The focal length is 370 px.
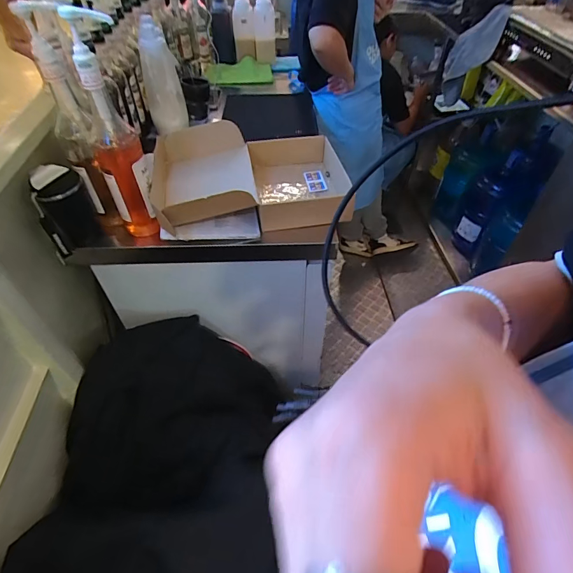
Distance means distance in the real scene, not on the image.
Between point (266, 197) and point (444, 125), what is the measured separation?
167.1 centimetres

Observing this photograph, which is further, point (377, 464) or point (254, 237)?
point (254, 237)

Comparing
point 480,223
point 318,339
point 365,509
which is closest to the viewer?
point 365,509

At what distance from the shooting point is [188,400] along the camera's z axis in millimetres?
866

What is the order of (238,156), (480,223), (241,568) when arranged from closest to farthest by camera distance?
1. (241,568)
2. (238,156)
3. (480,223)

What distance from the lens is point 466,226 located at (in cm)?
178.5

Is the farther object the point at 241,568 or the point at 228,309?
the point at 228,309

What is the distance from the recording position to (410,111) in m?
1.998

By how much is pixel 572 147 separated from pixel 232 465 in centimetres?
126.9

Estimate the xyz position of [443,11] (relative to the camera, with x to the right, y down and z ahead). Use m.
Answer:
(0.813, -1.423, 1.902)

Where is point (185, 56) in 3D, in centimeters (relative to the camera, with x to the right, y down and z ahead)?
(-36.5, -83.0, 132.9)

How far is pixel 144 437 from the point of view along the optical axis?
31.34 inches

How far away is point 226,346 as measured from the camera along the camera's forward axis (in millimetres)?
1052

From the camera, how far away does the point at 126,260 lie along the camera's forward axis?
2.598 feet

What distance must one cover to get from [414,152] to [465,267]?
74.4cm

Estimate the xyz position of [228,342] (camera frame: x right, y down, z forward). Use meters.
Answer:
(-0.166, 0.158, 1.045)

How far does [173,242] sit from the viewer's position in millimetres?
748

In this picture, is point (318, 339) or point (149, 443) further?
point (318, 339)

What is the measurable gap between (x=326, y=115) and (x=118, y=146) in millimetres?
781

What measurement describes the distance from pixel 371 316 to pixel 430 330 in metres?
1.567

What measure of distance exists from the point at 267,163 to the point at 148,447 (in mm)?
729

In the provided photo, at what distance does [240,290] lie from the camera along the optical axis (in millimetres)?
894

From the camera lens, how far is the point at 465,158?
182.0 cm
